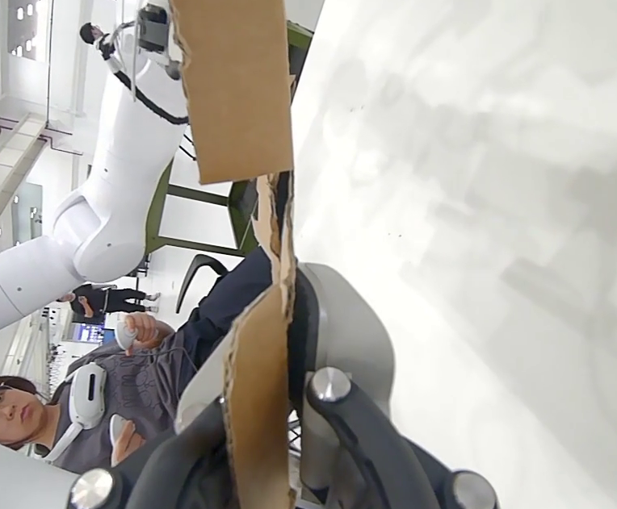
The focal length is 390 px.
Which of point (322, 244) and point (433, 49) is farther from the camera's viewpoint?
point (322, 244)

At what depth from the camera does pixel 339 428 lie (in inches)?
3.00

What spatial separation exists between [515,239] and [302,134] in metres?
0.396

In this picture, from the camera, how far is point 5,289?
0.466 meters

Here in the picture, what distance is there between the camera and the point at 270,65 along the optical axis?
0.331 ft

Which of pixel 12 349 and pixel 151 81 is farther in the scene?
pixel 12 349

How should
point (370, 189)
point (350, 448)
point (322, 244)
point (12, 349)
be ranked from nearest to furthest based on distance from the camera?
1. point (350, 448)
2. point (370, 189)
3. point (322, 244)
4. point (12, 349)

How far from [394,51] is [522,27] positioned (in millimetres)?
153

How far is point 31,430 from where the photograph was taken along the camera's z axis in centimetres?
83.7

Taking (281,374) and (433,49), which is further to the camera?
(433,49)

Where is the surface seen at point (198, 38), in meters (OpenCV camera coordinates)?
(-0.027, -0.054, 0.096)

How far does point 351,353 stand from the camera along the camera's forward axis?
0.324 feet

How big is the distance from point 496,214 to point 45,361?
5.827 meters

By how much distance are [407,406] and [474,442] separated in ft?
0.235

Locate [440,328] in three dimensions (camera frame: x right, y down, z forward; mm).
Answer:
(101, 56, 294)

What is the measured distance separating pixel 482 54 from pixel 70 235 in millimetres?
490

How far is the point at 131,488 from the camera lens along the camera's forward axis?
6.7 cm

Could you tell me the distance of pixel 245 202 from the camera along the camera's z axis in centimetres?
114.8

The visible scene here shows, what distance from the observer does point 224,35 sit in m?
0.097

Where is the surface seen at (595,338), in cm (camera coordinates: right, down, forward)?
(15.0, 4.3, 19.3)

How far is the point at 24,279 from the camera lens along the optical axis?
476 millimetres

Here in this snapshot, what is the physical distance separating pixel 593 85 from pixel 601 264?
0.101 m

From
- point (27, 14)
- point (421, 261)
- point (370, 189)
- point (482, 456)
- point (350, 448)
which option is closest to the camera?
point (350, 448)
